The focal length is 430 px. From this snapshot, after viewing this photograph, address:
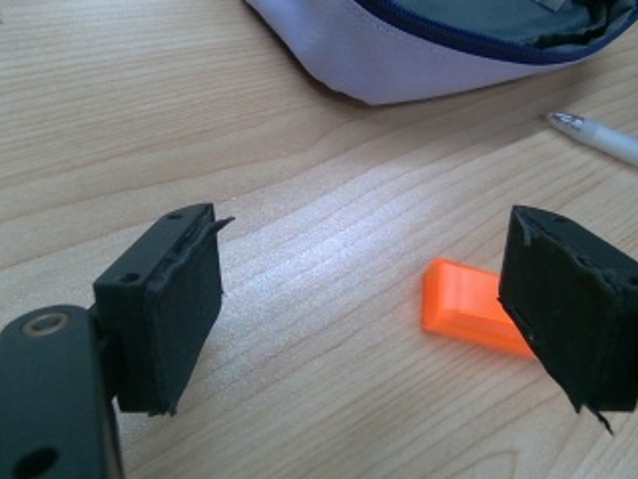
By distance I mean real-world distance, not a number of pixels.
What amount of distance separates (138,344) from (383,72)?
0.424ft

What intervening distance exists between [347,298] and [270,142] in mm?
64

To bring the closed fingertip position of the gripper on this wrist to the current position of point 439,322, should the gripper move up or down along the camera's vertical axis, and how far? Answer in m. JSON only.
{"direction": "down", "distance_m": 0.019}

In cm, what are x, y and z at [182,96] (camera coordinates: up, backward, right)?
(5.2, -15.8, -4.9)

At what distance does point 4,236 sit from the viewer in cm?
11.9

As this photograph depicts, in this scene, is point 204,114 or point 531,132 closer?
point 204,114

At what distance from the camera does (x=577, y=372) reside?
0.249 ft

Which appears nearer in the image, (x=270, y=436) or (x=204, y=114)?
(x=270, y=436)

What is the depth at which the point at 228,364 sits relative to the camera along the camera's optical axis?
119 mm

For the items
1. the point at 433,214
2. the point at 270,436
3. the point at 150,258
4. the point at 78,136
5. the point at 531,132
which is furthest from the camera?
the point at 531,132

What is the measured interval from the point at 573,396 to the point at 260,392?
7.5 cm

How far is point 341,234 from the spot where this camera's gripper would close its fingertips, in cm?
3.7

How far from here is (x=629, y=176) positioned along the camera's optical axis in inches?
8.19

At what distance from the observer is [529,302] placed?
0.091 metres

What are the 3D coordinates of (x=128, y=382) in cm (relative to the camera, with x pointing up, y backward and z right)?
(-2.4, -7.3, -3.2)

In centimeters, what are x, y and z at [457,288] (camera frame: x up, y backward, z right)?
(-1.5, -13.3, 4.3)

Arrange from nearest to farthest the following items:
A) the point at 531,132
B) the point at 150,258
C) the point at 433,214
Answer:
the point at 150,258 < the point at 433,214 < the point at 531,132

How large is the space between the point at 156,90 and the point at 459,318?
0.130m

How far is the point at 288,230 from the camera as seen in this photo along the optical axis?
143 mm

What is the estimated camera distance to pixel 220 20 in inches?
7.16

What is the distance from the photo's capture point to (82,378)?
5.9 cm

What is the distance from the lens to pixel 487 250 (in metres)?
0.161

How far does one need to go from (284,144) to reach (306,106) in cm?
2.3

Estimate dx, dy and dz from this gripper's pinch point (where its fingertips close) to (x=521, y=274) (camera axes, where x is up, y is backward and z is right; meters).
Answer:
(-0.001, 0.019, 0.030)

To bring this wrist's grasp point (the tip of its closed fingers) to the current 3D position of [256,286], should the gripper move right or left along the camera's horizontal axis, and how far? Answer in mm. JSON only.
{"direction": "left", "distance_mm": 33}

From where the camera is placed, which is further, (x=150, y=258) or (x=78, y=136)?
(x=78, y=136)
